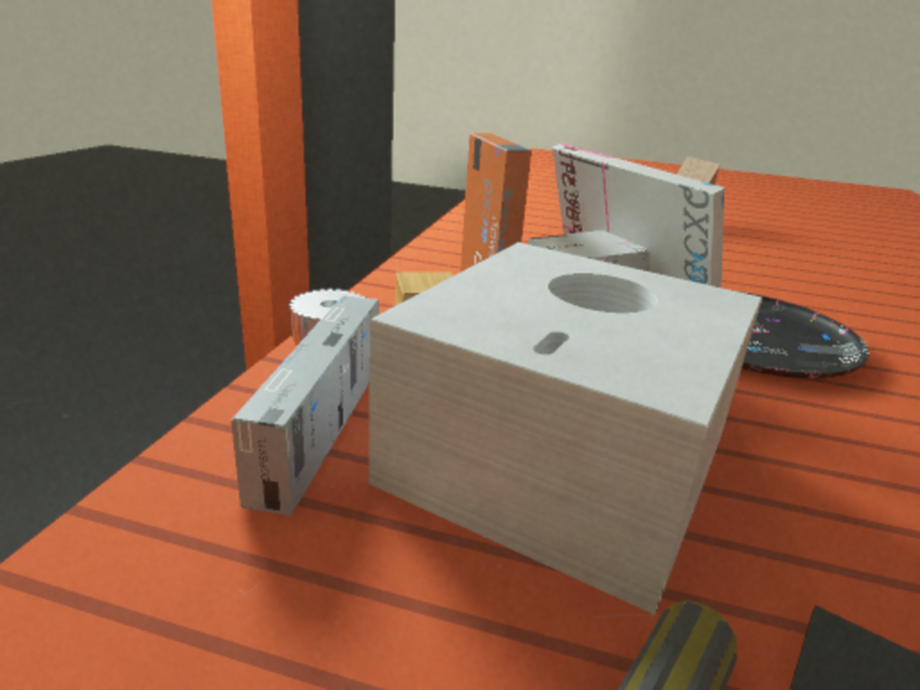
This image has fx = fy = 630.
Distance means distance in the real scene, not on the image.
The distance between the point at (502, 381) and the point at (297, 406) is 8.0 centimetres.
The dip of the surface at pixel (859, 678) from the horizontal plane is 0 deg.
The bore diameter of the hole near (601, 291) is 4.7 centimetres.
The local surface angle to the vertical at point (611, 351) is 90 deg.
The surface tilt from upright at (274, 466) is 0 deg.
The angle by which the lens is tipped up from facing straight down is 64 deg.
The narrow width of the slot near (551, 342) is 0.8 centimetres.
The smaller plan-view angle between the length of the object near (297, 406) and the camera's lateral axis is 81 deg.
